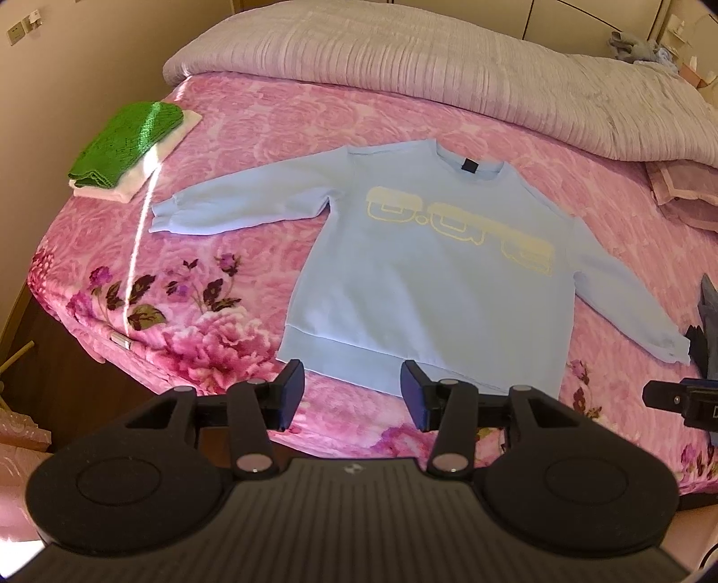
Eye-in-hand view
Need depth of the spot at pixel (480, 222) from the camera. ~609 mm.
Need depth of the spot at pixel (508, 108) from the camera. ~731 mm.
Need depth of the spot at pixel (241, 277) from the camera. ~537 mm.
